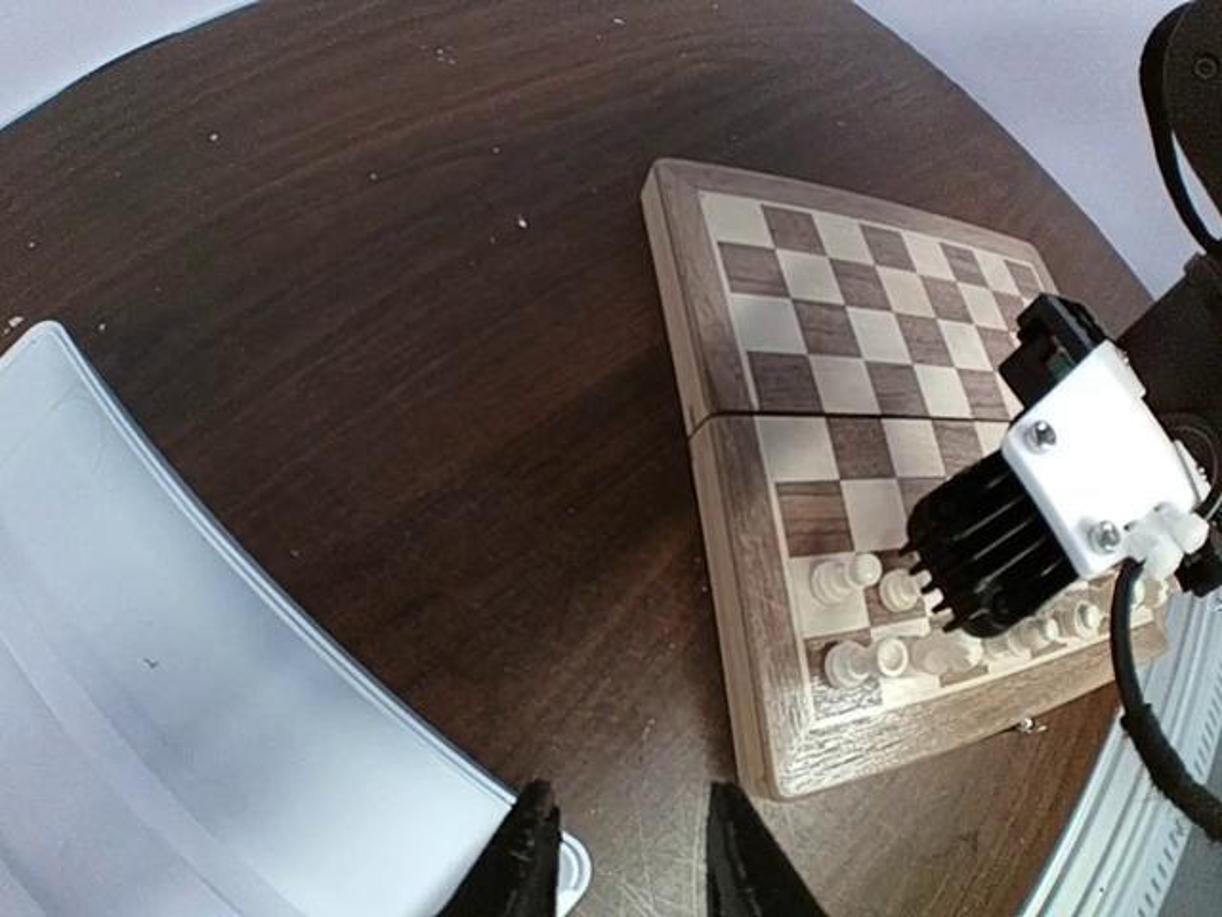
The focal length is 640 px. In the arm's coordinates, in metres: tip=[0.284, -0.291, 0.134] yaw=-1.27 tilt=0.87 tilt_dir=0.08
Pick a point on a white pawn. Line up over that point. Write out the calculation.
White pawn: at (837, 577)
Where the gripper would land: (540, 775)
Gap right in the picture ≈ 0.096 m
Gap up in the picture ≈ 0.067 m
Picture right, in the arm's axes = (cos(yaw), sin(yaw)) = (cos(-1.27), sin(-1.27)) = (0.296, -0.955)
Picture up, in the arm's axes = (-sin(yaw), cos(yaw)) = (0.955, 0.296)
Move = gap right · picture right + gap up · picture up = 0.096 · (0.296, -0.955) + 0.067 · (0.955, 0.296) = (0.092, -0.072) m
Goal = tip + move = (0.284, -0.291) + (0.092, -0.072) = (0.376, -0.363) m
Length of the move = √(0.092² + (-0.072)²) = 0.117 m
Lined up already (within 0.02 m)? 0.117 ≥ 0.02, so no
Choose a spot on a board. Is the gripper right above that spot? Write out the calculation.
Board: at (842, 329)
Where the gripper would land: (540, 775)
Gap right in the picture ≈ 0.123 m
Gap up in the picture ≈ 0.187 m
Picture right, in the arm's axes = (cos(yaw), sin(yaw)) = (cos(-1.27), sin(-1.27)) = (0.296, -0.955)
Picture up, in the arm's axes = (-sin(yaw), cos(yaw)) = (0.955, 0.296)
Move = gap right · picture right + gap up · picture up = 0.123 · (0.296, -0.955) + 0.187 · (0.955, 0.296) = (0.215, -0.062) m
Goal = tip + move = (0.284, -0.291) + (0.215, -0.062) = (0.499, -0.353) m
Length of the move = √(0.215² + (-0.062)²) = 0.224 m
Lined up (within 0.02 m)? 0.224 ≥ 0.02, so no
